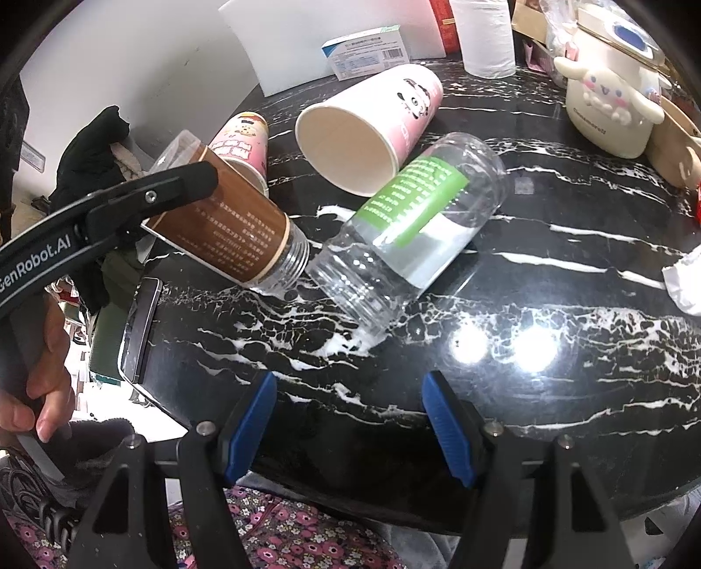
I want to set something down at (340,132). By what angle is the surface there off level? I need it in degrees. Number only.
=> 89
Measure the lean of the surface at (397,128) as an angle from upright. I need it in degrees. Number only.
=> 19
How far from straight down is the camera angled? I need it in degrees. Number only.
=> 32
